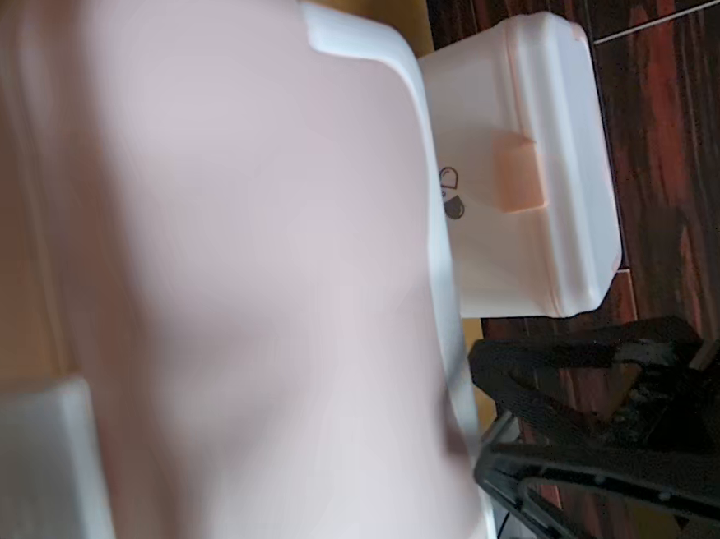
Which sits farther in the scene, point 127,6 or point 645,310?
point 645,310

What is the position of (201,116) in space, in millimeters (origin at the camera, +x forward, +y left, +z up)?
(113, 34, 31)

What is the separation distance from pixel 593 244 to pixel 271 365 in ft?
1.224

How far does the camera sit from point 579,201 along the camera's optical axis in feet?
1.427

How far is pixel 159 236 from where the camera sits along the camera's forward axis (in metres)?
0.103

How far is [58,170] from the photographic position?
9.8 centimetres

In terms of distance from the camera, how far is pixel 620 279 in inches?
25.97

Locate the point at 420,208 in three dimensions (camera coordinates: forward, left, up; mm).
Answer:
(196, -19, 20)

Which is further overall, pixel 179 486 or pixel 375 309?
pixel 375 309

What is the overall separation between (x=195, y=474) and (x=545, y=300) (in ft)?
1.253

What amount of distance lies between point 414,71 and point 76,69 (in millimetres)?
134

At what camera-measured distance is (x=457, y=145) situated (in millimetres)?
451

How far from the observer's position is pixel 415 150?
19.7 cm

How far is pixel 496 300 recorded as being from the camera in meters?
0.469

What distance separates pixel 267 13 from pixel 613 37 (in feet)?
1.889

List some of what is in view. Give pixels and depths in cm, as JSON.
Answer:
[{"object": "white latch", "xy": [26, 504], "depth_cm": 10.2}]

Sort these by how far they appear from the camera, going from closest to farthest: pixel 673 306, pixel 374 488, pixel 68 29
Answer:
pixel 68 29 → pixel 374 488 → pixel 673 306

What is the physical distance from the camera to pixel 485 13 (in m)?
0.670
